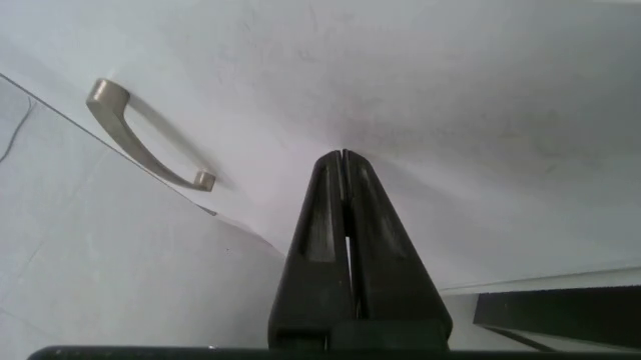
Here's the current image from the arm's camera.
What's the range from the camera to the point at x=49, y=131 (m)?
~1.053 meters.
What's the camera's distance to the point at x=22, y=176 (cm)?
~100.3 centimeters.
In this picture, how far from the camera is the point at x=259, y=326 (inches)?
~31.7 inches.
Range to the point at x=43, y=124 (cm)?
~106.7 centimeters.
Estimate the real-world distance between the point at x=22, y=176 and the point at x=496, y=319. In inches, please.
~54.2 inches.
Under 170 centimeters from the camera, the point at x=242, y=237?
Yes.
